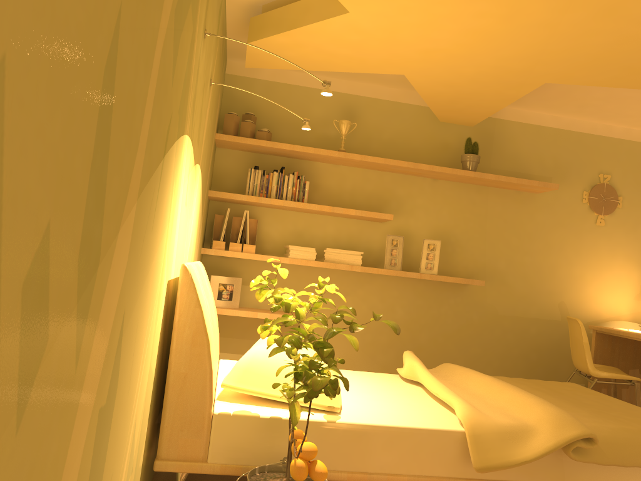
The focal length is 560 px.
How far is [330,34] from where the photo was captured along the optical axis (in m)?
2.92

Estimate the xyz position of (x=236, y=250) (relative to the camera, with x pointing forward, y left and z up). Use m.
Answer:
(3.87, 0.58, -0.07)

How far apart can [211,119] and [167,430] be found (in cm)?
185

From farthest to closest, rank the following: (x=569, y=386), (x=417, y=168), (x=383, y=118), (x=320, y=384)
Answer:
(x=383, y=118)
(x=417, y=168)
(x=569, y=386)
(x=320, y=384)

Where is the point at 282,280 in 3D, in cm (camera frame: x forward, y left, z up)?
(419, 29, -30)

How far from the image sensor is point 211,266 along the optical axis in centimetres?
411

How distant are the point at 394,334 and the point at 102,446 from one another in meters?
3.37

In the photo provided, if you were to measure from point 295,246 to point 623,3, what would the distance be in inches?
94.3

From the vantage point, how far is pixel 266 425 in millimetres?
1980

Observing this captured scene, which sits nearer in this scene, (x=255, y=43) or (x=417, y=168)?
(x=255, y=43)

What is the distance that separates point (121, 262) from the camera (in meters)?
1.07

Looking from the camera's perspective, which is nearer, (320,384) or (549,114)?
(320,384)

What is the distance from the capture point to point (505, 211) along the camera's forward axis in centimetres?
450

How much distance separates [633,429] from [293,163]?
2.82 m

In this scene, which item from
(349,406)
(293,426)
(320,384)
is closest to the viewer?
(320,384)

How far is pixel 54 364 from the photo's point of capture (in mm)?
715

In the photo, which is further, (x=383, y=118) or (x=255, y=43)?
(x=383, y=118)

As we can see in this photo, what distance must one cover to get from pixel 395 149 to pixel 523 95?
1122mm

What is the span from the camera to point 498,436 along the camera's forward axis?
2062 millimetres

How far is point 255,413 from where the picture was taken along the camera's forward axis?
200 cm

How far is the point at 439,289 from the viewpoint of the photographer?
4.39m

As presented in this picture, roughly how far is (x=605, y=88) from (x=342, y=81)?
6.17 feet

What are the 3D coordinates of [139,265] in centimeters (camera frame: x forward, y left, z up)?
(130, 42, -6)
